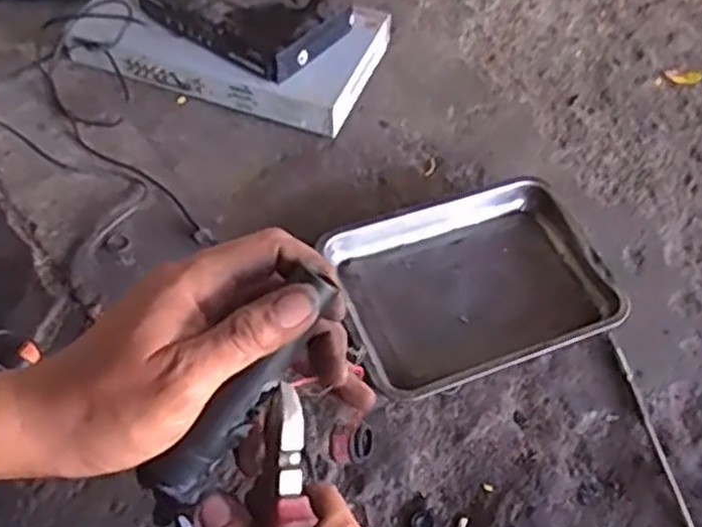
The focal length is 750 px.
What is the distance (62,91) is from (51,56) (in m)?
0.079

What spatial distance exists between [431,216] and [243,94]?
0.344 m

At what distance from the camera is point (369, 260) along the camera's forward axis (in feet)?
3.311

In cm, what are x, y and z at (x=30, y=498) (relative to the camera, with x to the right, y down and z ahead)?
(-32.8, 24.7, 82.1)

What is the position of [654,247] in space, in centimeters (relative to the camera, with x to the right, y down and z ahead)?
(43.3, -2.3, 103.1)

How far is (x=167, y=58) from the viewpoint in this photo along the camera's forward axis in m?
1.182

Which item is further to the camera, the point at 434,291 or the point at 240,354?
the point at 434,291

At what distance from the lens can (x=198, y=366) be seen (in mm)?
326

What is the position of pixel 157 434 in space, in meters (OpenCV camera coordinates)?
(-0.081, 0.074, 0.332)

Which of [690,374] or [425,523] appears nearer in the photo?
[425,523]

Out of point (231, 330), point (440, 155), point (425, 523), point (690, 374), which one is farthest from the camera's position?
point (440, 155)

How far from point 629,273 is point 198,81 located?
27.12 inches

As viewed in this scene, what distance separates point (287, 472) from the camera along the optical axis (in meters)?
0.356

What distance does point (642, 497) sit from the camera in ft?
2.674

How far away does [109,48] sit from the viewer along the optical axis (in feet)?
3.893

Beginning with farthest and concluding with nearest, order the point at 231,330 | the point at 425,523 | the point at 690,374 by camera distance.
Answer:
the point at 690,374 → the point at 425,523 → the point at 231,330

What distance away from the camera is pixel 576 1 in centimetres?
137.1

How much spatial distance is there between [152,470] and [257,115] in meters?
0.868

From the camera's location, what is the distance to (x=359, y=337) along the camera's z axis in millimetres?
912

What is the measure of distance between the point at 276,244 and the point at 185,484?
0.119 meters

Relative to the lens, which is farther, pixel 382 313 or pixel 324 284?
pixel 382 313

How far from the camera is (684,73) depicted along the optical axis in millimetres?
1264

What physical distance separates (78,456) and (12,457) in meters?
0.025
